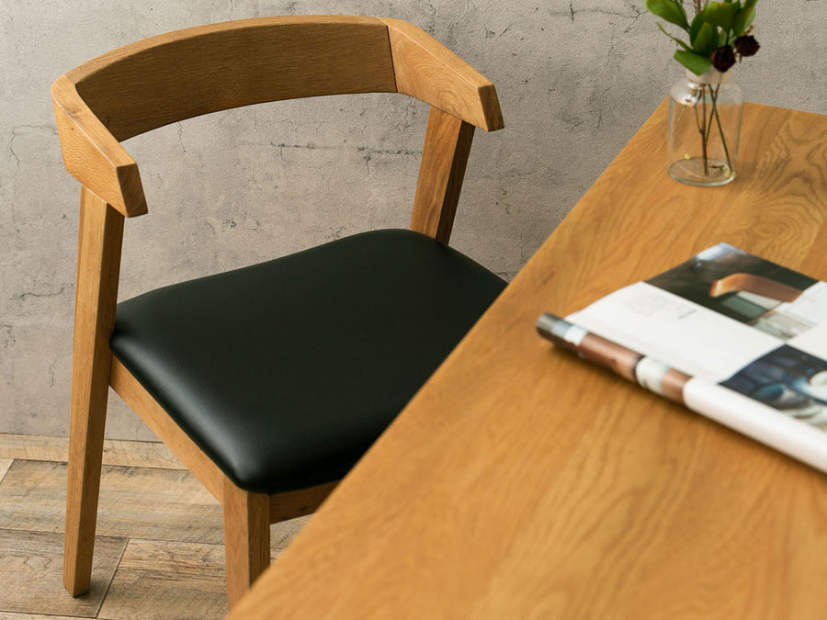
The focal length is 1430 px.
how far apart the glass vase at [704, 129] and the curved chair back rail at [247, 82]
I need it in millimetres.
Estimated: 569 millimetres.

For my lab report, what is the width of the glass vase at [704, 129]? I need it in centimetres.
I'd put it at 7.4 centimetres.

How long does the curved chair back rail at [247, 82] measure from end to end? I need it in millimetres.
I'd say 486 millimetres.

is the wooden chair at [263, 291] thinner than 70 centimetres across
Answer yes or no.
yes

